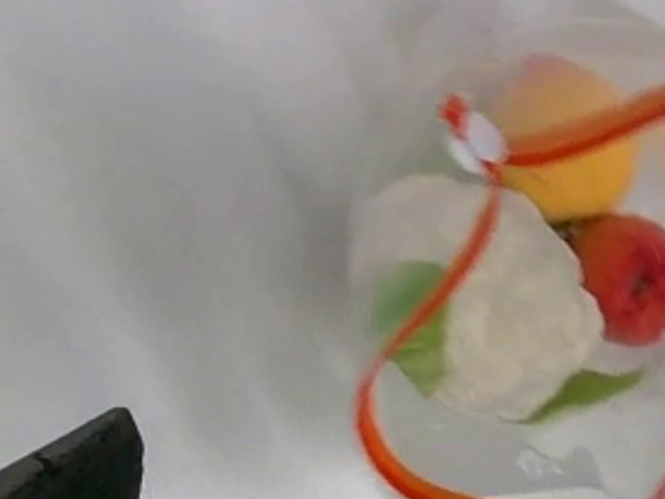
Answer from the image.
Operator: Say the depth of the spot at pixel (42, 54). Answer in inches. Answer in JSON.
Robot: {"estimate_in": 17.0}
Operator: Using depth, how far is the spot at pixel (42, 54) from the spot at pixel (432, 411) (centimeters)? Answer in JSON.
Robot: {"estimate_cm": 24.1}
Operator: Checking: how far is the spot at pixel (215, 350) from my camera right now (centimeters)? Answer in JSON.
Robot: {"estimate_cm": 42.7}
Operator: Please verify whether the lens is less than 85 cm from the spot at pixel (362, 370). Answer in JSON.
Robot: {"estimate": true}
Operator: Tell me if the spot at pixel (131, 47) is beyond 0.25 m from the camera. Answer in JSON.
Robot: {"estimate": true}
